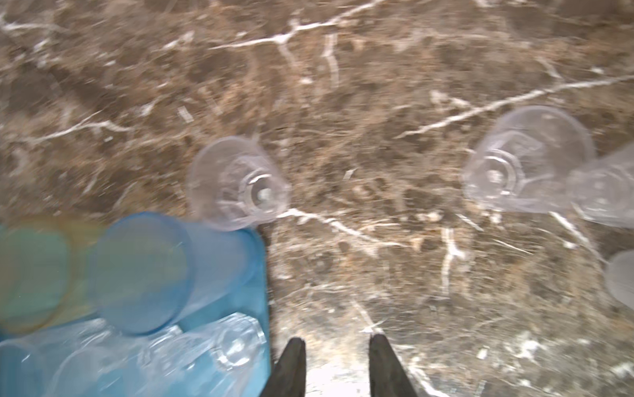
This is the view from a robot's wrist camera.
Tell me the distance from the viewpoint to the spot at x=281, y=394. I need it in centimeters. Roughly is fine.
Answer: 7 cm
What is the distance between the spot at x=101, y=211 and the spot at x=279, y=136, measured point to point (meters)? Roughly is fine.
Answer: 0.27 m
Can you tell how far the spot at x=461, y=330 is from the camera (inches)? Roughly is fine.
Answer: 11 in
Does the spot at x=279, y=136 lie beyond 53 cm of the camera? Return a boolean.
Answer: false
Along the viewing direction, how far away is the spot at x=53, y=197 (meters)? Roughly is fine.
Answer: 0.41 m
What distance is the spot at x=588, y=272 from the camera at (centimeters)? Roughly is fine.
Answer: 26 cm
